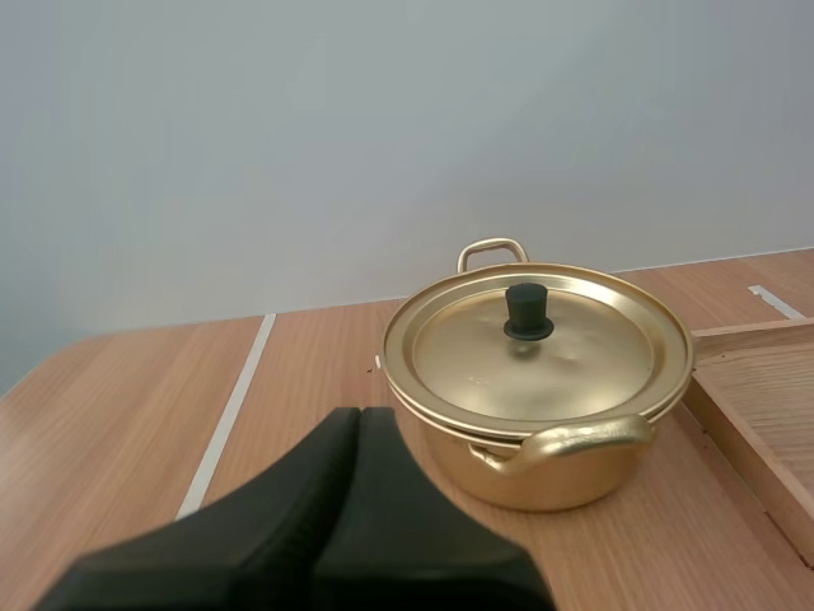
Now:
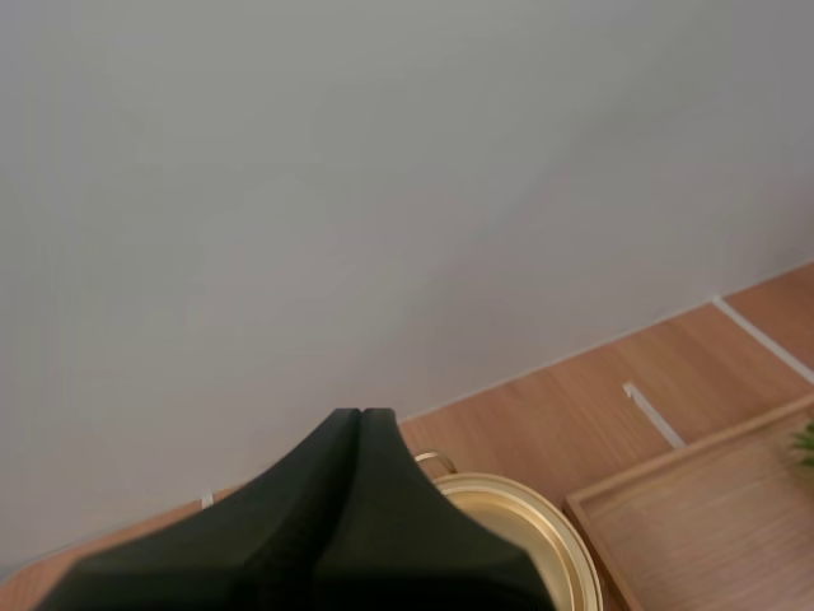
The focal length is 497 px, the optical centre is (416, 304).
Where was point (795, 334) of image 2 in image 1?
out of view
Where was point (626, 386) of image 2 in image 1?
[753, 287]
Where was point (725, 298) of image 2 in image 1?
out of view
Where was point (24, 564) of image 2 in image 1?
[101, 334]
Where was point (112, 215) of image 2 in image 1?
out of view
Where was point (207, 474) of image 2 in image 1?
[277, 283]
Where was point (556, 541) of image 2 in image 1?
[640, 316]
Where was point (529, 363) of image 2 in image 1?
[634, 255]
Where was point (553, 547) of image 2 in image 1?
[636, 321]
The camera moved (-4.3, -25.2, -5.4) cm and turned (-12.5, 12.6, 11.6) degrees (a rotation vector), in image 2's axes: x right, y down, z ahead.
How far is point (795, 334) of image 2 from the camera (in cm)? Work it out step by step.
Same point in image 1: out of view, so can't triangulate
Depth ≈ 53.5 cm
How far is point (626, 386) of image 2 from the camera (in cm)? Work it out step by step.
Same point in image 1: (753, 287)
Lens distortion: small
Corrected for the turn = (753, 287) rotated by (12.5, -12.6, -11.6) degrees = (603, 131)
Shift in y = 131 - 386 = -255 px
Pixels from centre = 131 - 304 = -173 px
Depth = (focal length × move down - pixels from centre × move ahead) / shift = (497 × (-25.2) - (-173) × (-5.4)) / (-255) = (-12524.4 - 934.2) / (-255) = -13458.6 / (-255) = 52.8 cm
